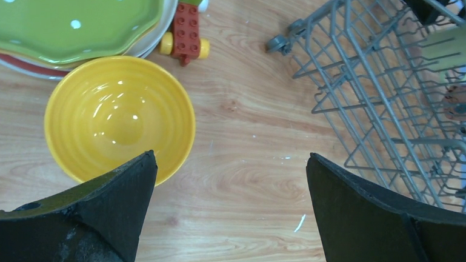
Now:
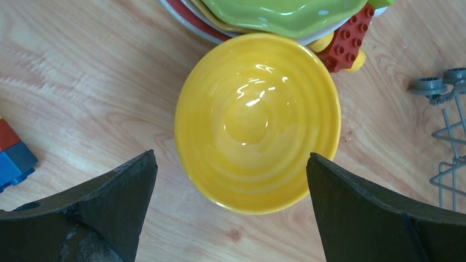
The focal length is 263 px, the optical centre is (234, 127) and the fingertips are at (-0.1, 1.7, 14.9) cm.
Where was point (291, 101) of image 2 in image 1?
[154, 99]
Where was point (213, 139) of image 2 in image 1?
[95, 150]
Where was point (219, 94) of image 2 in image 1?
[84, 115]
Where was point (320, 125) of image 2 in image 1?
[179, 109]
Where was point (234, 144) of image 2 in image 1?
[119, 147]
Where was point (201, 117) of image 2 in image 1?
[77, 136]
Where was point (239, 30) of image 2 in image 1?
[73, 64]
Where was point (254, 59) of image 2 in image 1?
[99, 80]
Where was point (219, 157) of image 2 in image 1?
[106, 161]
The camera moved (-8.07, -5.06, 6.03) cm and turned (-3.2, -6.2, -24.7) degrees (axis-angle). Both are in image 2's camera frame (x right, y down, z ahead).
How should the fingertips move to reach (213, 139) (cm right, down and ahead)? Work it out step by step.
In image 1: (95, 150)
Lens distortion: small
Corrected for the turn = (95, 150) rotated by (3.2, 6.2, 24.7) degrees = (134, 83)
Parallax in x = 134 - 213 = -79 px
Pixels from centre = 134 - 234 = -100 px
Depth = (focal length × move right - pixels from centre × move ahead) / parallax = (263 × (-8.07) - (-100) × 6.03) / (-79) = (-2122.41 - (-603)) / (-79) = -1519.41 / (-79) = 19.2 cm
Right of the camera = (x - centre x) × depth / focal length = (213 - 234) × 19.2 / 263 = -1.5 cm
Down from the camera = (y - centre y) × depth / focal length = (139 - 127) × 19.2 / 263 = 0.9 cm
From the fingertips = (right, down, depth) - fingertips = (-1.5, 0.9, 19.2) - (-0.1, 1.7, 14.9) = (-1.4, -0.8, 4.3) cm
Between the fingers? no
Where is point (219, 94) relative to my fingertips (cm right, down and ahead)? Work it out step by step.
In image 1: (84, 115)
Lens distortion: small
Corrected for the turn = (84, 115) rotated by (3.2, 6.2, 24.7) degrees = (138, 48)
Parallax in x = 138 - 219 = -81 px
Pixels from centre = 138 - 234 = -96 px
Depth = (focal length × move right - pixels from centre × move ahead) / parallax = (263 × (-8.07) - (-96) × 6.03) / (-81) = (-2122.41 - (-578.88)) / (-81) = -1543.53 / (-81) = 19.1 cm
Right of the camera = (x - centre x) × depth / focal length = (219 - 234) × 19.1 / 263 = -1.1 cm
Down from the camera = (y - centre y) × depth / focal length = (94 - 127) × 19.1 / 263 = -2.4 cm
From the fingertips = (right, down, depth) - fingertips = (-1.1, -2.4, 19.1) - (-0.1, 1.7, 14.9) = (-1.0, -4.1, 4.2) cm
Between the fingers? no
